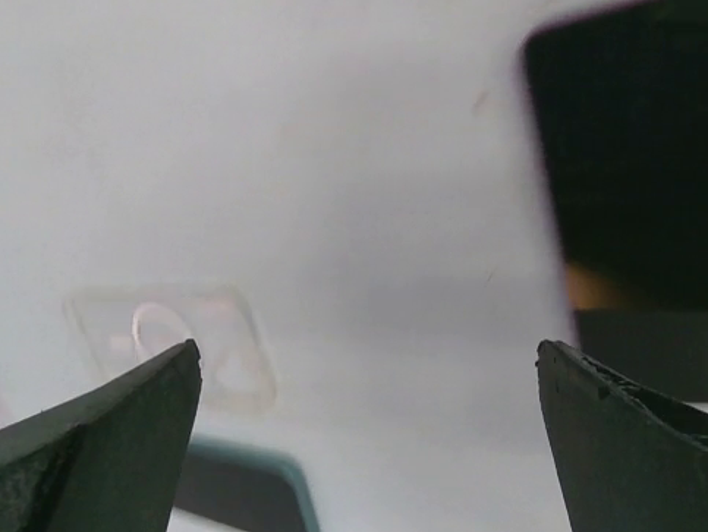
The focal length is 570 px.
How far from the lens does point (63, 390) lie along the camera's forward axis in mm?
440

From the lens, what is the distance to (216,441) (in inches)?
14.79

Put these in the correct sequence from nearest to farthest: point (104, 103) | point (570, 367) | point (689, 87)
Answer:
point (570, 367) → point (689, 87) → point (104, 103)

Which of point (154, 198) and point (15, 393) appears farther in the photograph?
point (15, 393)

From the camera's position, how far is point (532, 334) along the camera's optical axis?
239 millimetres

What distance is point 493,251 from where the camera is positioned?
0.232 meters

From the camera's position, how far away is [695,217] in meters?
0.192

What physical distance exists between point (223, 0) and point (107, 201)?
0.140 meters

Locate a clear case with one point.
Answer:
[235,352]

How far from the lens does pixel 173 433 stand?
0.423 ft

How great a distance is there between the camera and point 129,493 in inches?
4.15

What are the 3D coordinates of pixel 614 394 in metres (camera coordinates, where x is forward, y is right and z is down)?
(0.102, 0.048, 0.023)

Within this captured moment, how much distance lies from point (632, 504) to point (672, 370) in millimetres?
143

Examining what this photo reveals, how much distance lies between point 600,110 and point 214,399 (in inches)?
10.76

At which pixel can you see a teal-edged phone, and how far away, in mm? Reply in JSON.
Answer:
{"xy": [245, 497], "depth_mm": 373}

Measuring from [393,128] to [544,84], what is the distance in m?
0.060

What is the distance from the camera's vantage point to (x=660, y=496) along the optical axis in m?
0.084

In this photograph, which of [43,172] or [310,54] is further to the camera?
[43,172]

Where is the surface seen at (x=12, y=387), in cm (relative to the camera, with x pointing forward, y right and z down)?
(47.4, -28.0, 10.0)
